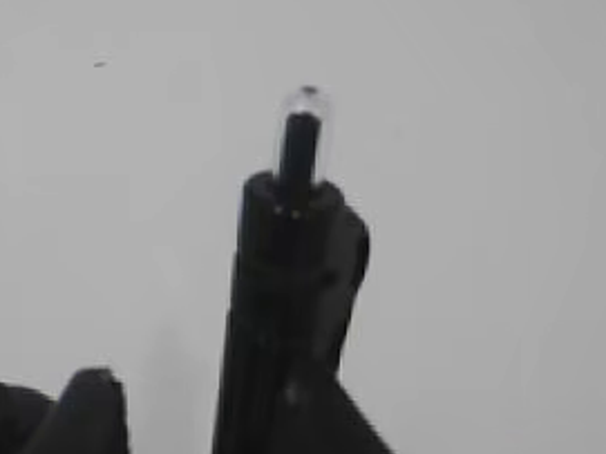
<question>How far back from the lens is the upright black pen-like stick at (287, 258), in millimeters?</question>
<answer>Looks like 118 millimeters.</answer>
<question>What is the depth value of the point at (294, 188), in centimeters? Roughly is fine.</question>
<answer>It's roughly 12 centimeters from the lens.</answer>
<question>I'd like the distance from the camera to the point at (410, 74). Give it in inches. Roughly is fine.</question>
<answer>I'd say 18 inches.</answer>
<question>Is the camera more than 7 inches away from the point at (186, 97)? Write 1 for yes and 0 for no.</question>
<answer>1</answer>
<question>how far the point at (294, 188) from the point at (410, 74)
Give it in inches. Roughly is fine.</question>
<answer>The distance is about 13 inches.</answer>
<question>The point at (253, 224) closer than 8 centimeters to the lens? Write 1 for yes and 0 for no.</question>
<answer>0</answer>
